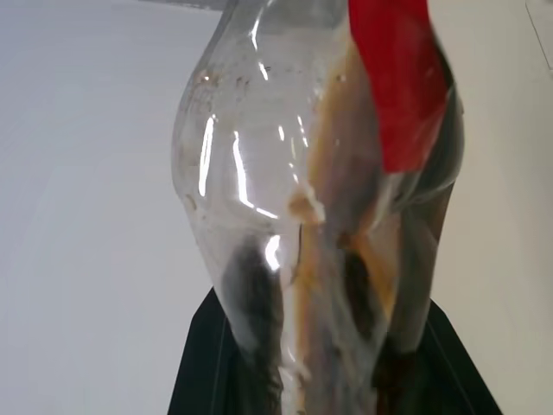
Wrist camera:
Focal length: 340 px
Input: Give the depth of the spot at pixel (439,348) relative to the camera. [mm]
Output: 67
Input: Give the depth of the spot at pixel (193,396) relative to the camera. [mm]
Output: 56
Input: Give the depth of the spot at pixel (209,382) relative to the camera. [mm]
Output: 59
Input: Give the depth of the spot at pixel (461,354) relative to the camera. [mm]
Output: 67
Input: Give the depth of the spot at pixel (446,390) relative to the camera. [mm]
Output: 62
